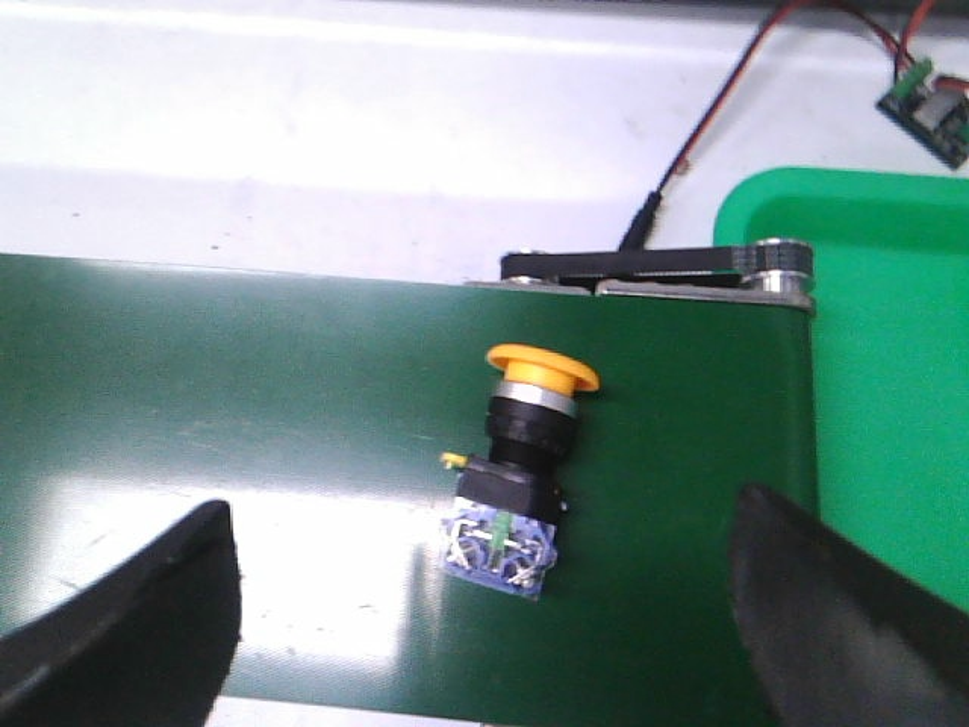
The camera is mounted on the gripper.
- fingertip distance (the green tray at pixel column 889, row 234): 0.300 metres
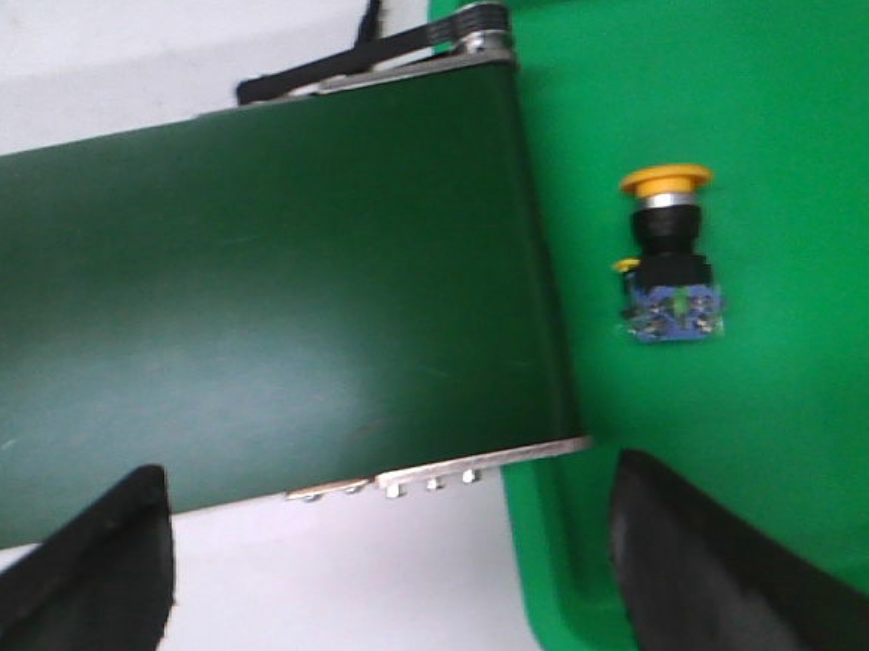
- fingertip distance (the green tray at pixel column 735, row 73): 0.331 metres
